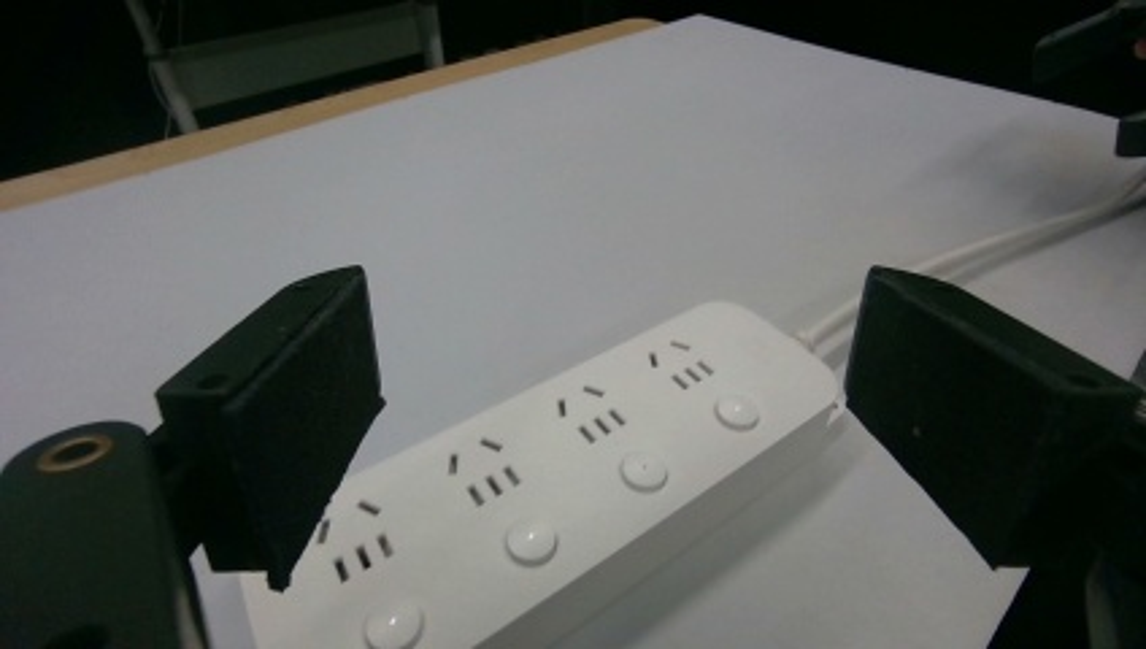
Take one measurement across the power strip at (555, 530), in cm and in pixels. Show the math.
Real size ≈ 7.3 cm
Edges: (495, 406), (595, 610)
Apparent size = √((595 - 495)² + (610 - 406)²) = 227 px
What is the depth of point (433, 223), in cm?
36.3
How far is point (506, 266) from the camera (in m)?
0.327
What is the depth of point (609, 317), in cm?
29.4
